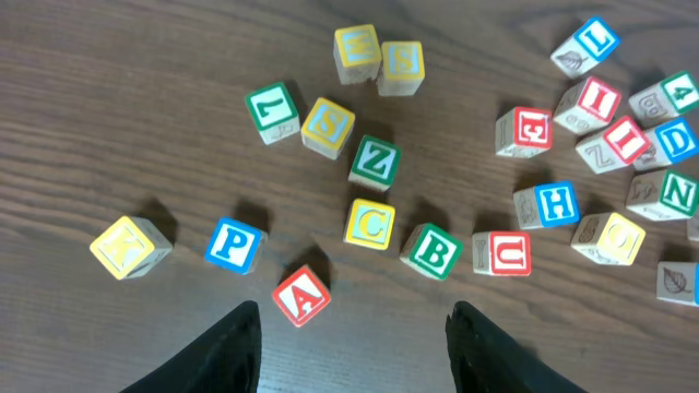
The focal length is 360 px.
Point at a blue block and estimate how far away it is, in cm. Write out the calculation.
Pixel: (557, 202)
Opposite edges: (553, 184), (561, 225)
Apparent span = sqrt((561 - 553)**2 + (225 - 184)**2) = 42 px
Physical span ~ 3.1 cm
Distance = focal length * physical span / apparent span = 360 * 3.1 / 42 = 26.6 cm
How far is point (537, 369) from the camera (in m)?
0.061
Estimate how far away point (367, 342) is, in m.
0.261
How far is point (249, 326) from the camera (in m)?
0.086
